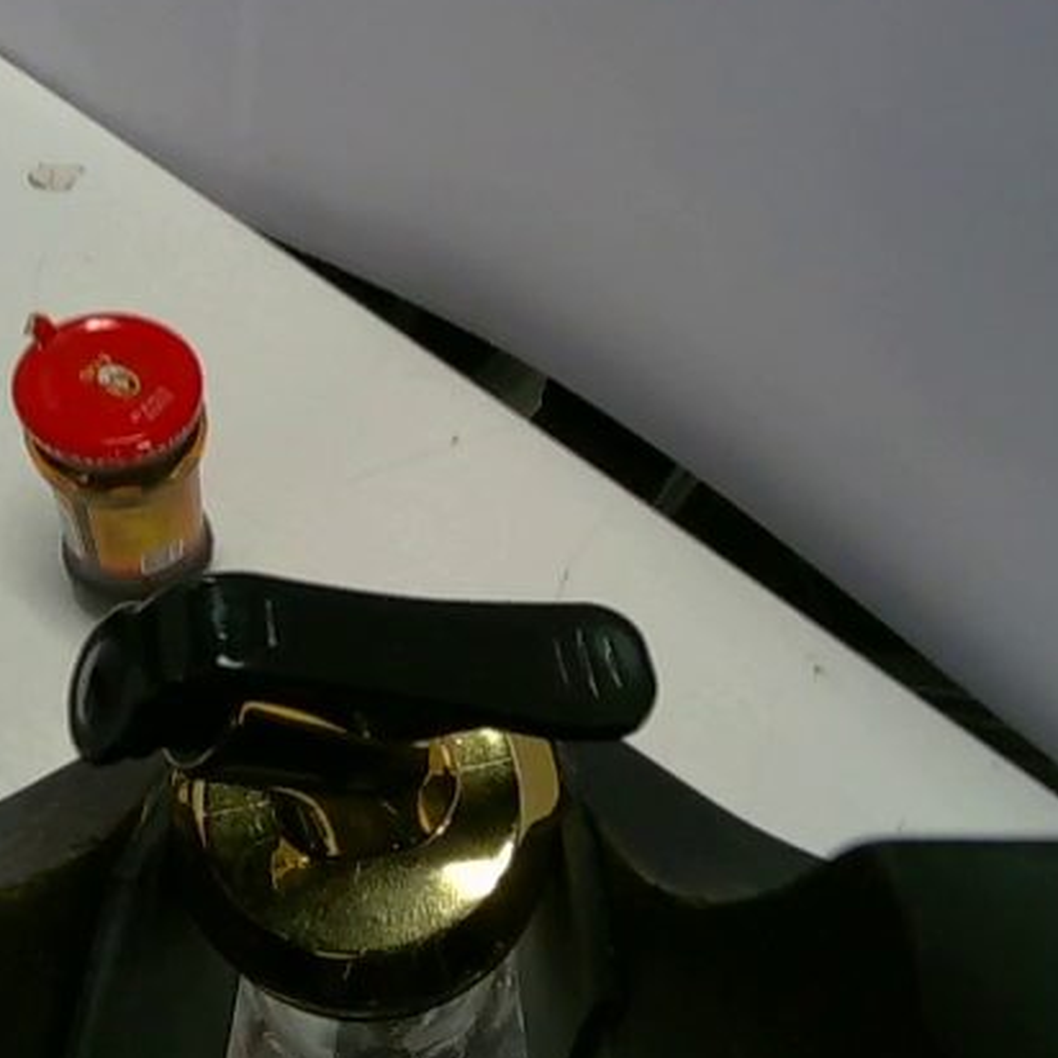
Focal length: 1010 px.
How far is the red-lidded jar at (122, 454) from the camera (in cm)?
35.7
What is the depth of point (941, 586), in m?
0.498
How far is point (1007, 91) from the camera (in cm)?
33.7
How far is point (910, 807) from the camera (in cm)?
47.1
